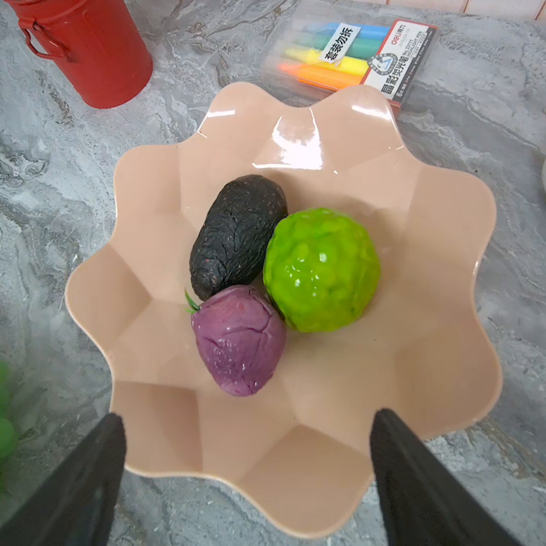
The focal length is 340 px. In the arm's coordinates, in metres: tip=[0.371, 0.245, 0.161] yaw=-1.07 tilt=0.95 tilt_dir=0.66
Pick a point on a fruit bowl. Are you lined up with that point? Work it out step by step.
Fruit bowl: pixel (282, 441)
Going straight down, the gripper lands at: (282, 423)
Offset right in the picture ≈ 0.000 m
Offset up in the picture ≈ -0.009 m
Picture right, in the arm's axes = (cos(yaw), sin(yaw)) = (cos(-1.07), sin(-1.07)) = (0.480, -0.877)
Picture up, in the arm's axes = (-sin(yaw), cos(yaw)) = (0.877, 0.480)
Move = offset right * picture right + offset up * picture up = 0.000 * (0.480, -0.877) + (-0.009) * (0.877, 0.480) = (-0.008, -0.004) m
Goal = tip + move = (0.371, 0.245) + (-0.008, -0.004) = (0.363, 0.241) m
Length of the move = sqrt((-0.008)^2 + (-0.004)^2) = 0.009 m
Lined up (within 0.02 m)? 0.009 < 0.02, so yes
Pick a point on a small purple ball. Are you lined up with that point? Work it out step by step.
Small purple ball: pixel (238, 326)
Going straight down, the gripper lands at: (282, 423)
Offset right in the picture ≈ -0.018 m
Offset up in the picture ≈ 0.044 m
Picture right, in the arm's axes = (cos(yaw), sin(yaw)) = (cos(-1.07), sin(-1.07)) = (0.480, -0.877)
Picture up, in the arm's axes = (-sin(yaw), cos(yaw)) = (0.877, 0.480)
Move = offset right * picture right + offset up * picture up = -0.018 * (0.480, -0.877) + 0.044 * (0.877, 0.480) = (0.030, 0.037) m
Goal = tip + move = (0.371, 0.245) + (0.030, 0.037) = (0.401, 0.282) m
Length of the move = sqrt(0.030^2 + 0.037^2) = 0.048 m
Lined up (within 0.02 m)? 0.048 >= 0.02, so no
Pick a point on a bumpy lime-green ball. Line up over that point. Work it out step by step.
Bumpy lime-green ball: pixel (322, 267)
Going straight down, the gripper lands at: (282, 423)
Offset right in the picture ≈ 0.030 m
Offset up in the picture ≈ 0.068 m
Picture right, in the arm's axes = (cos(yaw), sin(yaw)) = (cos(-1.07), sin(-1.07)) = (0.480, -0.877)
Picture up, in the arm's axes = (-sin(yaw), cos(yaw)) = (0.877, 0.480)
Move = offset right * picture right + offset up * picture up = 0.030 * (0.480, -0.877) + 0.068 * (0.877, 0.480) = (0.074, 0.006) m
Goal = tip + move = (0.371, 0.245) + (0.074, 0.006) = (0.445, 0.251) m
Length of the move = sqrt(0.074^2 + 0.006^2) = 0.074 m
Lined up before the move (within 0.02 m)? 0.074 >= 0.02, so no
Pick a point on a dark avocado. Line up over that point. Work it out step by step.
Dark avocado: pixel (248, 208)
Going straight down, the gripper lands at: (282, 423)
Offset right in the picture ≈ -0.012 m
Offset up in the picture ≈ 0.116 m
Picture right, in the arm's axes = (cos(yaw), sin(yaw)) = (cos(-1.07), sin(-1.07)) = (0.480, -0.877)
Picture up, in the arm's axes = (-sin(yaw), cos(yaw)) = (0.877, 0.480)
Move = offset right * picture right + offset up * picture up = -0.012 * (0.480, -0.877) + 0.116 * (0.877, 0.480) = (0.096, 0.066) m
Goal = tip + move = (0.371, 0.245) + (0.096, 0.066) = (0.467, 0.311) m
Length of the move = sqrt(0.096^2 + 0.066^2) = 0.116 m
Lined up before the move (within 0.02 m)? 0.116 >= 0.02, so no
